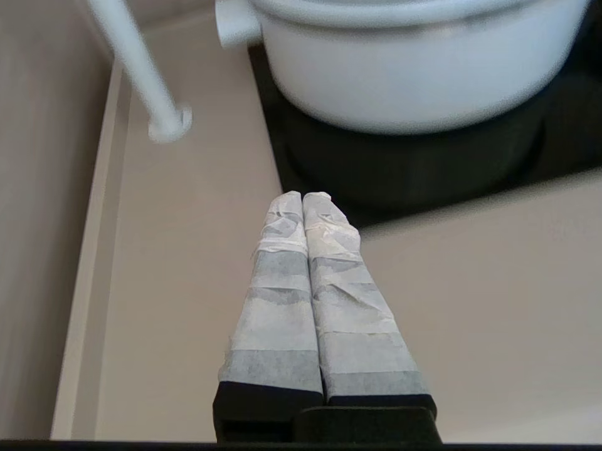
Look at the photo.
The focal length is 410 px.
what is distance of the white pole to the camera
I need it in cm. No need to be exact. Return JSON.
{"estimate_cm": 41}

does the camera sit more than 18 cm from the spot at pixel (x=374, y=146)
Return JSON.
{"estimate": true}

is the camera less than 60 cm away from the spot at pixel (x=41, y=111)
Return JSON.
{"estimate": true}

